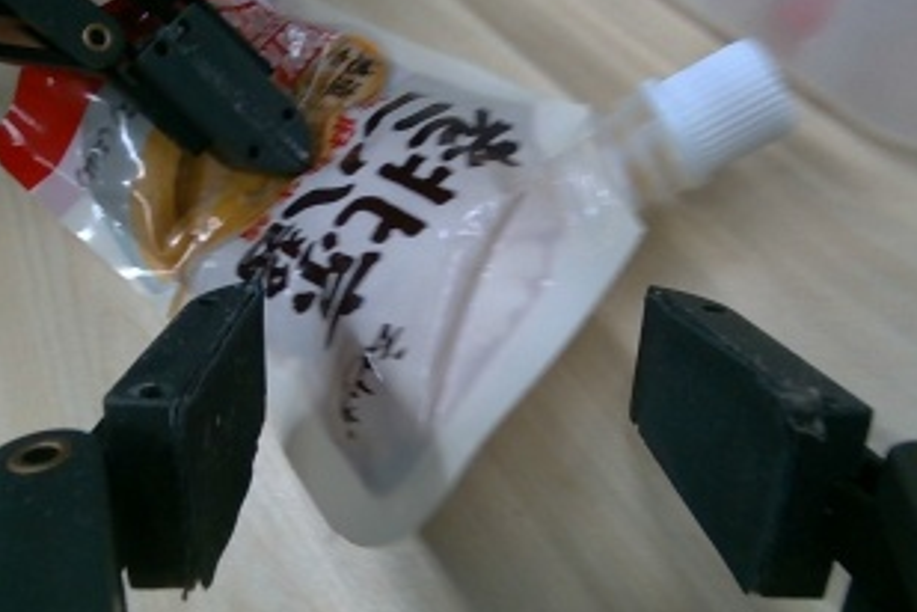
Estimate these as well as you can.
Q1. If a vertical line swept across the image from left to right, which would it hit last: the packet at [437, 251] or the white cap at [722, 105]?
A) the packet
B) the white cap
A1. B) the white cap

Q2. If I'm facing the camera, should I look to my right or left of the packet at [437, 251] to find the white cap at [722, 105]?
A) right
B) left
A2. B) left

